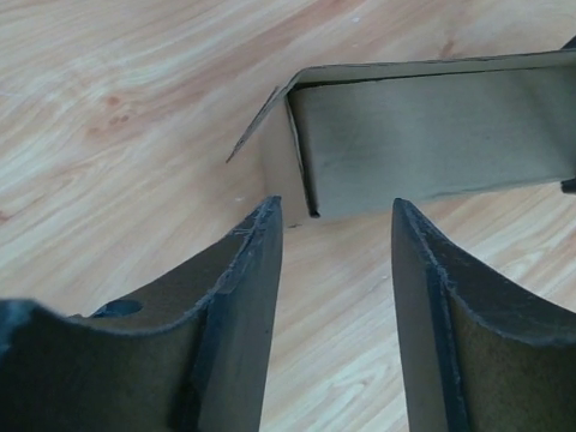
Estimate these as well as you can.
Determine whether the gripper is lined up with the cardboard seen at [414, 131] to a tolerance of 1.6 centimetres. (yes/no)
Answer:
no
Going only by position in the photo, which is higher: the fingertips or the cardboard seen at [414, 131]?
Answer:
the cardboard seen at [414, 131]
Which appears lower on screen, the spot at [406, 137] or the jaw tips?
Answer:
the jaw tips
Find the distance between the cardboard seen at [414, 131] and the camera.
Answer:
around 19.7 centimetres
